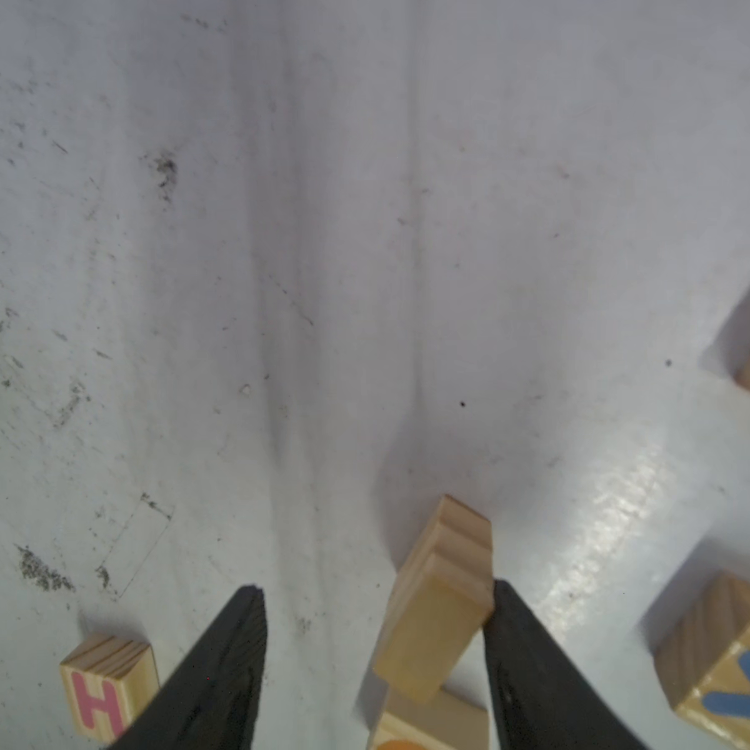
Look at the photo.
**Question:** How far off are the gripper fingertips from the tilted block at x=439, y=603?
**Answer:** Around 17 millimetres.

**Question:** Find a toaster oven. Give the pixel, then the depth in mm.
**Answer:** I don't see any toaster oven in this image.

